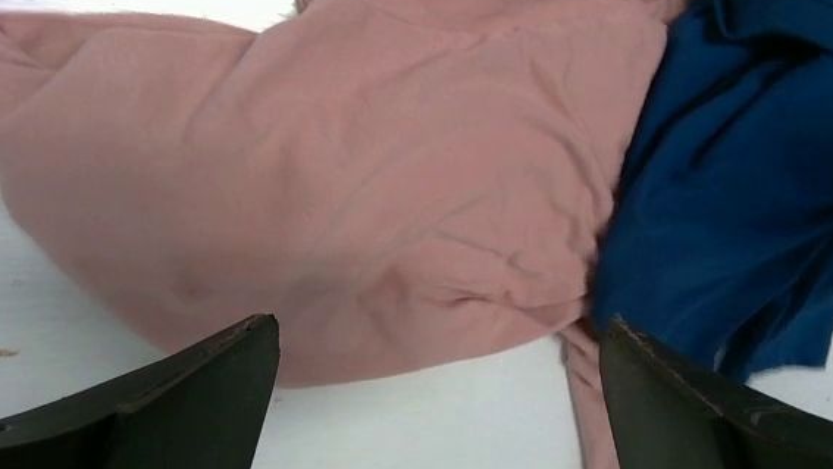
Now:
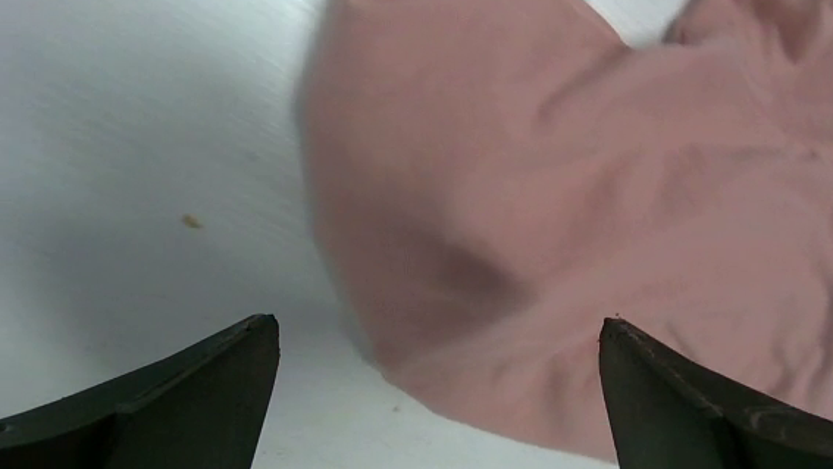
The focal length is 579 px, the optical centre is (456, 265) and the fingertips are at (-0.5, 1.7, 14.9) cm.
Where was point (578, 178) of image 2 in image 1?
[264, 166]
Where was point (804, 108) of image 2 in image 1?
[454, 3]
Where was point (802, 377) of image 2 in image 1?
[584, 215]
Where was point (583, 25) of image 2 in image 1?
[203, 43]
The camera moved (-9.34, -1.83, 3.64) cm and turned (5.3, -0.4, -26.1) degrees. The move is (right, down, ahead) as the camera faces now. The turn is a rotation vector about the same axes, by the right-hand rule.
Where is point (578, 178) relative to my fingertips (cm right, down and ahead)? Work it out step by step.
In image 1: (264, 166)
Lens distortion: small
With the camera's turn undone = (264, 166) rotated by (-5.3, 0.4, 26.1) degrees = (322, 147)
Disparity in x = 322 - 578 = -256 px
Pixels from centre = 322 - 456 = -134 px
Depth = (focal length * move right - pixels from centre * move ahead) / disparity = (579 * (-9.34) - (-134) * 3.64) / (-256) = (-5407.86 - (-487.76)) / (-256) = -4920.1 / (-256) = 19.2 cm
Right of the camera = (x - centre x) * depth / focal length = (578 - 456) * 19.2 / 579 = 4.0 cm
Down from the camera = (y - centre y) * depth / focal length = (178 - 265) * 19.2 / 579 = -2.9 cm
Offset = (right, down, depth) - fingertips = (4.0, -2.9, 19.2) - (-0.5, 1.7, 14.9) = (4.5, -4.6, 4.3) cm
Between the fingers? no
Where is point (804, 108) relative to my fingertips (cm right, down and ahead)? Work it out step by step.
In image 1: (454, 3)
Lens distortion: small
With the camera's turn undone = (454, 3) rotated by (-5.3, 0.4, 26.1) degrees = (558, 89)
Disparity in x = 558 - 804 = -246 px
Pixels from centre = 558 - 456 = 102 px
Depth = (focal length * move right - pixels from centre * move ahead) / disparity = (579 * (-9.34) - 102 * 3.64) / (-246) = (-5407.86 - 371.28) / (-246) = -5779.14 / (-246) = 23.5 cm
Right of the camera: about 14.3 cm
Down from the camera: about -6.5 cm
Offset = (right, down, depth) - fingertips = (14.3, -6.5, 23.5) - (-0.5, 1.7, 14.9) = (14.8, -8.2, 8.6) cm
Between the fingers? no
